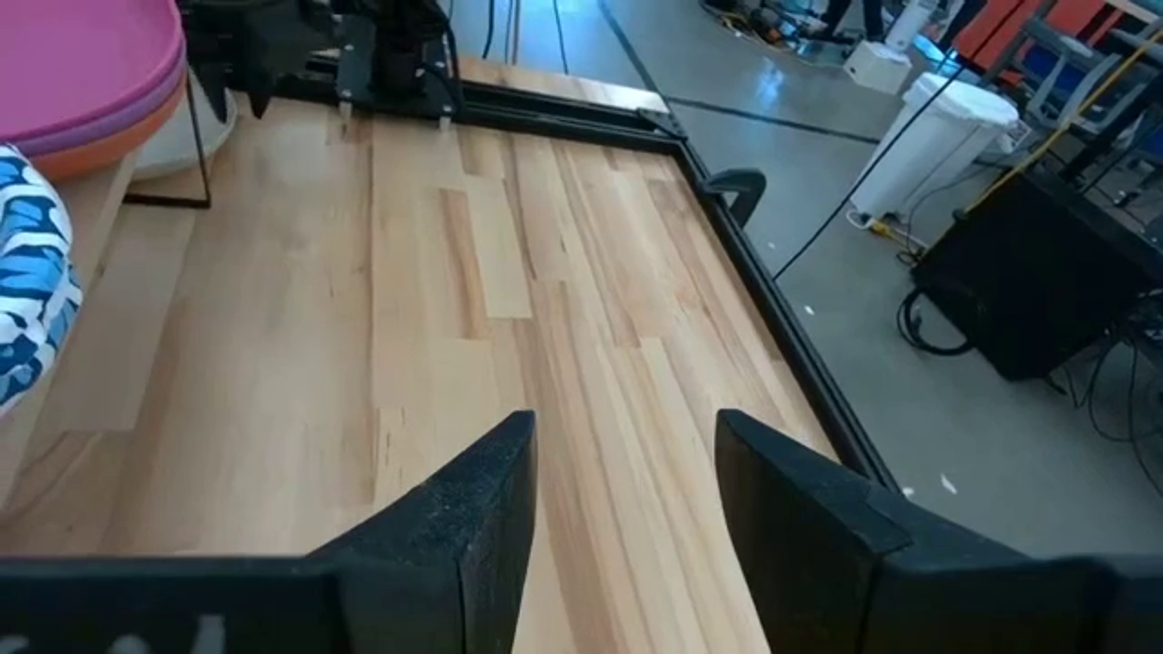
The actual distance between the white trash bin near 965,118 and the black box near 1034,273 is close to 30.7 inches.
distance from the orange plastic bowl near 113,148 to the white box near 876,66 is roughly 190.4 inches
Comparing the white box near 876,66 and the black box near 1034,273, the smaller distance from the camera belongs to the black box.
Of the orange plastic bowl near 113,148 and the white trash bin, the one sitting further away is the white trash bin.
